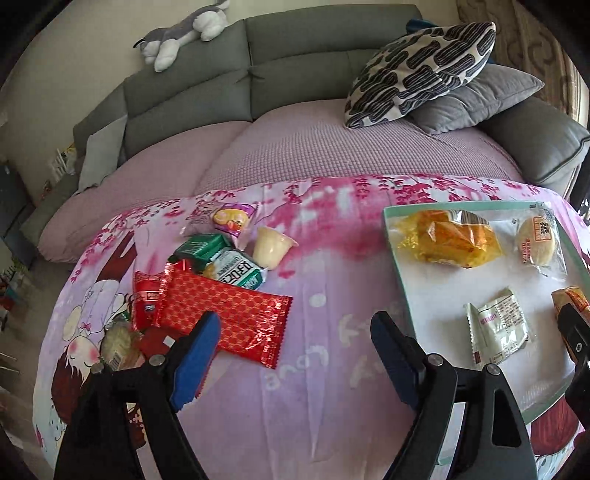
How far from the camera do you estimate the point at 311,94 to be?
0.67m

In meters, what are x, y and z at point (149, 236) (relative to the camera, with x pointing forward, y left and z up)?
(0.307, 0.229, 0.028)

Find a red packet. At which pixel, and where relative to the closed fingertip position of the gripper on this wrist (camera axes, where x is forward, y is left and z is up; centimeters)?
(225, 314), offset (4.2, 5.5, -1.4)

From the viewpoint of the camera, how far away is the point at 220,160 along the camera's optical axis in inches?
18.25

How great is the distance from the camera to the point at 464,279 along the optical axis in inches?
6.72

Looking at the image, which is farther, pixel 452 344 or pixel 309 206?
pixel 309 206

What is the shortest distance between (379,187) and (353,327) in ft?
0.63

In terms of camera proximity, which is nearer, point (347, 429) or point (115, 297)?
point (347, 429)

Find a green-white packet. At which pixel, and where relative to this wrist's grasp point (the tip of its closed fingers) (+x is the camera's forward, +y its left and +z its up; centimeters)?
[240,273], offset (7.3, 4.9, 1.7)

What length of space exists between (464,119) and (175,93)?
111.0cm

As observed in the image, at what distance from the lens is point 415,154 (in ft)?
1.05

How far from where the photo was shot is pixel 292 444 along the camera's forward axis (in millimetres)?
121

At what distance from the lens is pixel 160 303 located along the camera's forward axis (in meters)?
0.17

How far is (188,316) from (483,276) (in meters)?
0.28

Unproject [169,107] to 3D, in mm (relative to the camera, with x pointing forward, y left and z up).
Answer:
(754, 569, 666)

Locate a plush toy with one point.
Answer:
[181, 33]

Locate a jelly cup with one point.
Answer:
[273, 245]

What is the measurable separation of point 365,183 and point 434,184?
10.0 cm

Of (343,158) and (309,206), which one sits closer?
(309,206)

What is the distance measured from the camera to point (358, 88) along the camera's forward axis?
380 mm

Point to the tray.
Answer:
(396, 258)

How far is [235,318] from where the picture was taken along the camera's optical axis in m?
0.17
